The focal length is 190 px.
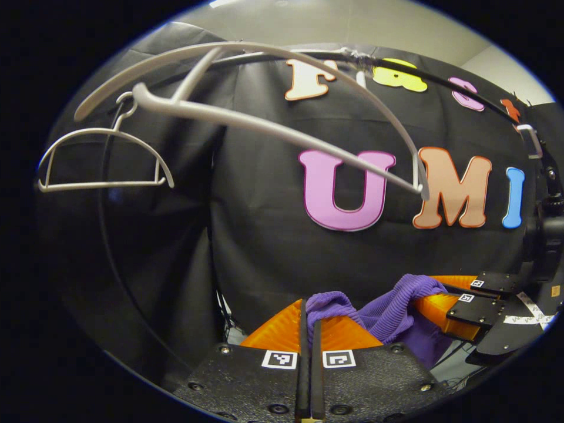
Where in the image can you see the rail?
[437,79]

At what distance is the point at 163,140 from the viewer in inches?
17.30

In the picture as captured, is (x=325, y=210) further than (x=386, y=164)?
Yes

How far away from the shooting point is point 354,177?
565 millimetres

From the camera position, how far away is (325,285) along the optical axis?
597mm

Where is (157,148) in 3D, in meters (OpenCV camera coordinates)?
(-0.370, -0.204, 0.427)

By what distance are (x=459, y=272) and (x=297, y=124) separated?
2.868ft

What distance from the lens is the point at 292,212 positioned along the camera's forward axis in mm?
622

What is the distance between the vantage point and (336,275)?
1.917ft

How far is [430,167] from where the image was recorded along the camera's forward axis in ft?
1.345

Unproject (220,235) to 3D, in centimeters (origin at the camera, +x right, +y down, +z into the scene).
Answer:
(-24.3, 10.6, 70.3)

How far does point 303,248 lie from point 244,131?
53.0 cm

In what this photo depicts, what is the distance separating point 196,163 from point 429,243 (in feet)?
2.812

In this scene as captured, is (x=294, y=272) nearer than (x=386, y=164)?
No

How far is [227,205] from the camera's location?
695 millimetres

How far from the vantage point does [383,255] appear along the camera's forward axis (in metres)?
0.534

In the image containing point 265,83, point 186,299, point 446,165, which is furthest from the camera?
point 265,83

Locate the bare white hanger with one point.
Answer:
(264, 120)

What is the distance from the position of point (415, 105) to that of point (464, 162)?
277 millimetres
